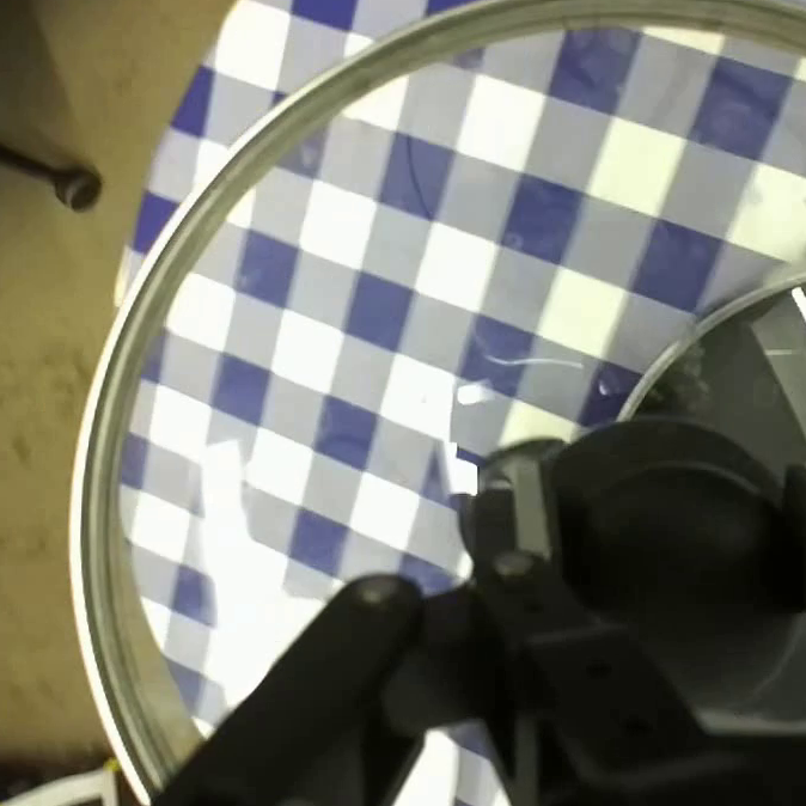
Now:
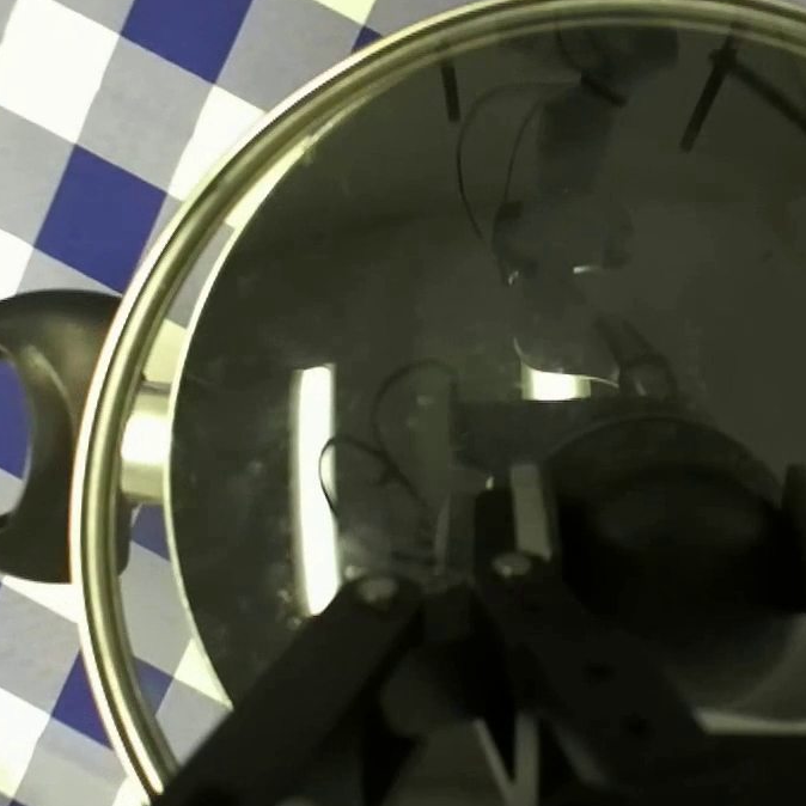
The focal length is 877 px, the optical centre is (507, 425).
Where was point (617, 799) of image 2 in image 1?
on the gripper
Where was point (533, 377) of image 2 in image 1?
hidden
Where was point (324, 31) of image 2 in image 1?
[625, 218]
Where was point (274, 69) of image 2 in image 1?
[595, 245]
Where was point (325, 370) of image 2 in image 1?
hidden
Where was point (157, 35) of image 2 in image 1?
[518, 234]
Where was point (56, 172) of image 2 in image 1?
[465, 324]
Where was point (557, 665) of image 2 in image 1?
on the gripper
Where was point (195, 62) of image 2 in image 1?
[544, 247]
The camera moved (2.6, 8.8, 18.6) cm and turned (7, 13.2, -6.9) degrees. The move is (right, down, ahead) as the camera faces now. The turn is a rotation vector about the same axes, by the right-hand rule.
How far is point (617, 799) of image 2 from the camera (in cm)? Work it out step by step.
In image 1: it moves with the camera, so can't triangulate
Depth ≈ 8.1 cm
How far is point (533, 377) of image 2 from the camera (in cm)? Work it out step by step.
In image 1: hidden, so can't triangulate
Depth ≈ 20.4 cm
